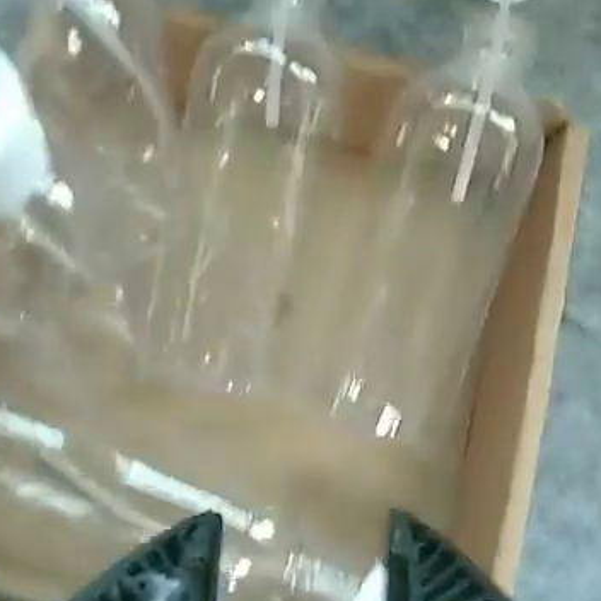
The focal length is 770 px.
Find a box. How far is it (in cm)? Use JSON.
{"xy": [513, 371], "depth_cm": 20.7}
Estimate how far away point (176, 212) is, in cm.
24.0
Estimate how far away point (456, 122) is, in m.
0.224
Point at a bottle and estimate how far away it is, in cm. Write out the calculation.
Pixel: (239, 72)
Edges: (181, 173), (309, 195)
Span in pixels = sqrt((309 - 181)^2 + (195 - 173)^2) = 130 px
Real span: about 4.1 cm
Distance = focal length * real span / span in pixels = 770 * 4.1 / 130 = 24.3 cm
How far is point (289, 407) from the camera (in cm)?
23.1
